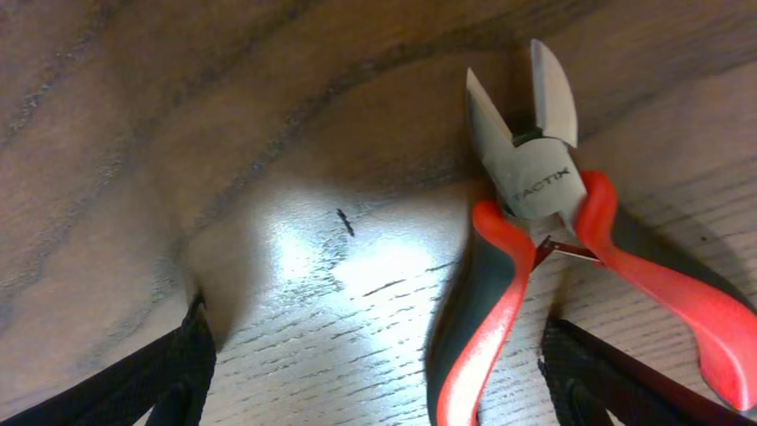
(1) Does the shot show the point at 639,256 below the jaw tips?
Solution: nope
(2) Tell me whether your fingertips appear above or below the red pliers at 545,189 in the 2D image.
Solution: below
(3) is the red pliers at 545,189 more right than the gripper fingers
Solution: yep
